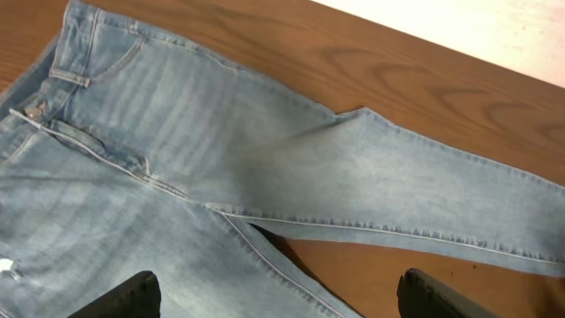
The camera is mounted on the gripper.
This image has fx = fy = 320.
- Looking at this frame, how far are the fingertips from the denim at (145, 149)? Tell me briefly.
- It's 38.0 cm.
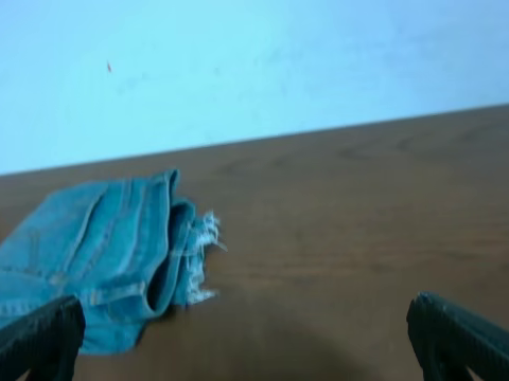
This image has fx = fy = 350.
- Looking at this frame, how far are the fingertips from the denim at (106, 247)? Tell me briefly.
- It's 30.9 cm.
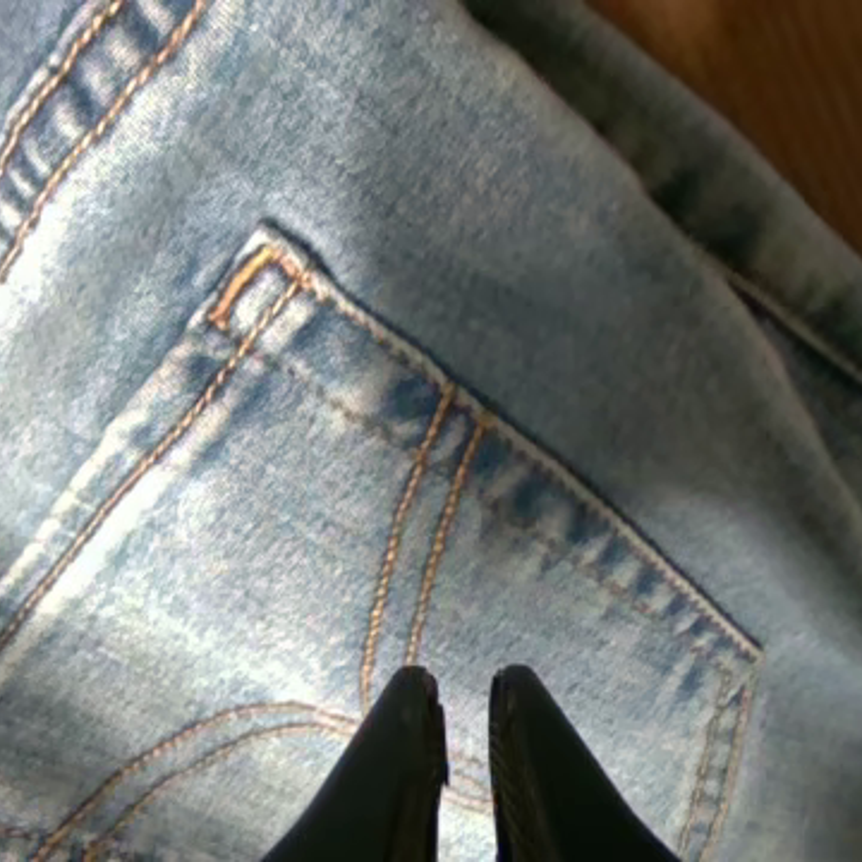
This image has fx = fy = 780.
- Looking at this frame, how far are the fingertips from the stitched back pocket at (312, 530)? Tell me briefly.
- It's 3.7 cm.
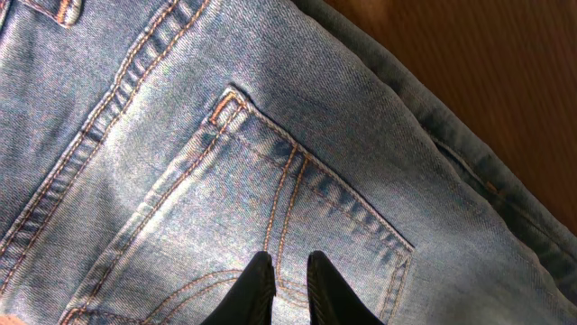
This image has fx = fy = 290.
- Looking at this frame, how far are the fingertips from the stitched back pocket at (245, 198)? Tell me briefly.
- It's 3.4 cm.
